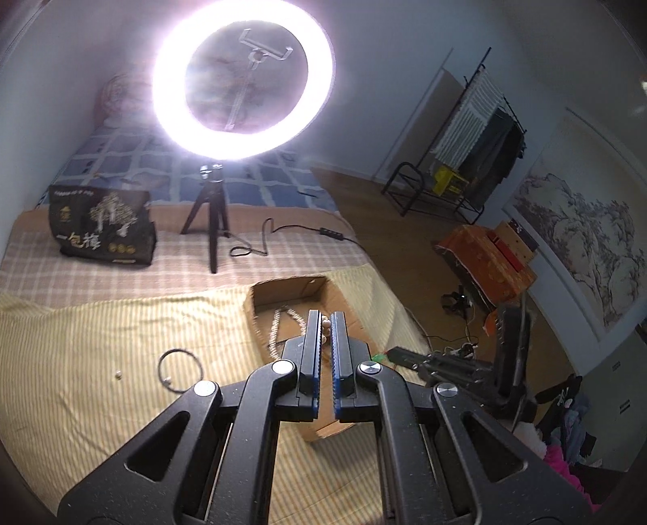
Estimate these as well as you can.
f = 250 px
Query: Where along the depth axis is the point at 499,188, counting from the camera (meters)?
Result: The distance between the lens and the point at 499,188 is 2.675 m.
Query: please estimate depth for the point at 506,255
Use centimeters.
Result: The distance between the lens and the point at 506,255 is 156.9 cm.
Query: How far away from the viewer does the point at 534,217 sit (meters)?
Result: From the viewpoint of this photo, the point at 534,217 is 2.291 m away.
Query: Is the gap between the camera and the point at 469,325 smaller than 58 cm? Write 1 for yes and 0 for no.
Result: 0
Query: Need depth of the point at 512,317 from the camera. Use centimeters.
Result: From where the picture was taken, the point at 512,317 is about 16.6 cm away.
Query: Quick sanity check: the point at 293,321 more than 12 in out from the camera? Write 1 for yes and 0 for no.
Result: 1
